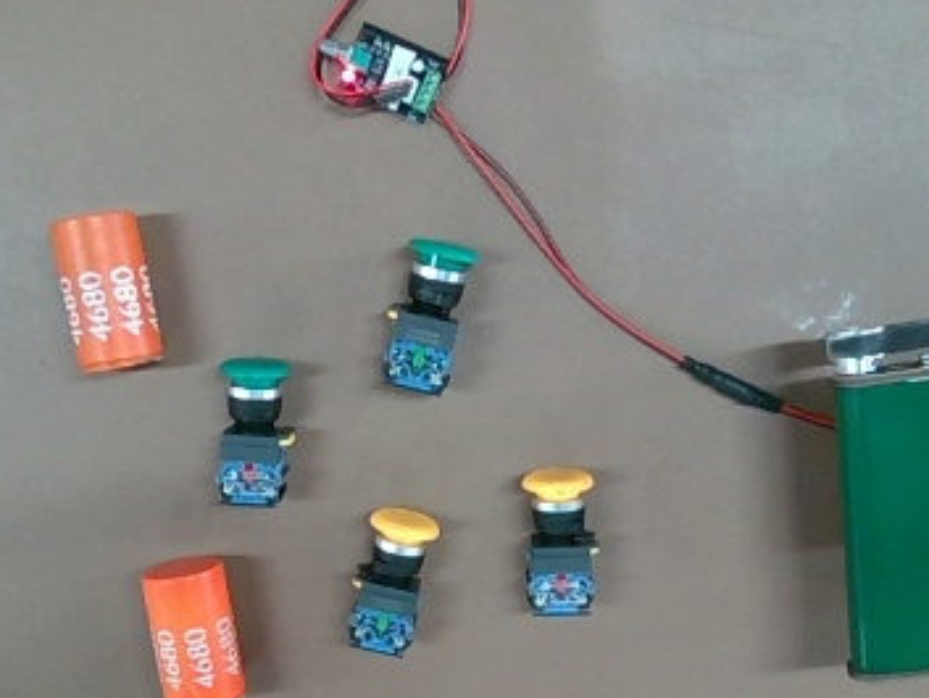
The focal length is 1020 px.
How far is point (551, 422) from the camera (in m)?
0.571
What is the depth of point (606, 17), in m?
0.524
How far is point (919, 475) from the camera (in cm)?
49.8
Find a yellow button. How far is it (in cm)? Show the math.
Pixel: (403, 528)
Endpoints: (372, 528), (438, 528)
Size in pixels = 438 − 372 = 66 px
Actual size ≈ 3.6 cm
Distance = focal length × actual size / size in pixels = 1020 × 3.6 / 66 = 55.6 cm
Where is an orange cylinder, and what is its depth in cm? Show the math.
Pixel: (101, 246)
Endpoints: (91, 215), (122, 367)
Size in pixels = √((122 − 91)² + (367 − 215)²) = 155 px
Actual size ≈ 7.9 cm
Distance = focal length × actual size / size in pixels = 1020 × 7.9 / 155 = 52.0 cm
